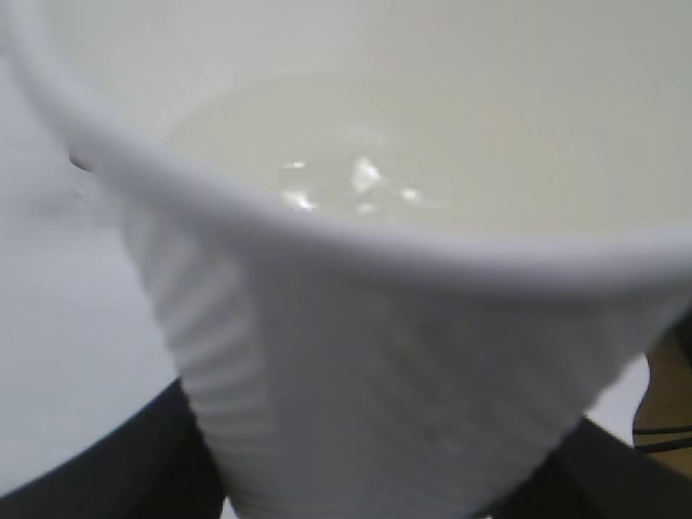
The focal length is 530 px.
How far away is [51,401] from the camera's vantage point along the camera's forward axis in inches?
9.70

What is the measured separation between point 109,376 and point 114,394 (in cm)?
1.1

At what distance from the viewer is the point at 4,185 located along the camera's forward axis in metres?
0.365

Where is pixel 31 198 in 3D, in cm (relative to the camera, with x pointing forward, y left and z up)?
(35.7, 20.9, 2.9)

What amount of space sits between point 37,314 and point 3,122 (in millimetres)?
223

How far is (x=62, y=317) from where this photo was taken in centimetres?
28.4

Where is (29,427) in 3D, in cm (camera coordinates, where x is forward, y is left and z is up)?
(23.6, 13.9, -8.2)

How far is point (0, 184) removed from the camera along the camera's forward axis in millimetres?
365

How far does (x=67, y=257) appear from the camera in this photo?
1.042ft

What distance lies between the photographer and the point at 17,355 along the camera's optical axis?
26.5cm

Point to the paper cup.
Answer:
[368,358]

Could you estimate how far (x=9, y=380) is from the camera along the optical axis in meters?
0.254

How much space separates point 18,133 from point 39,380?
9.65 inches

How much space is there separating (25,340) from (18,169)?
0.162m

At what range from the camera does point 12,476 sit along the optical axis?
0.718 ft
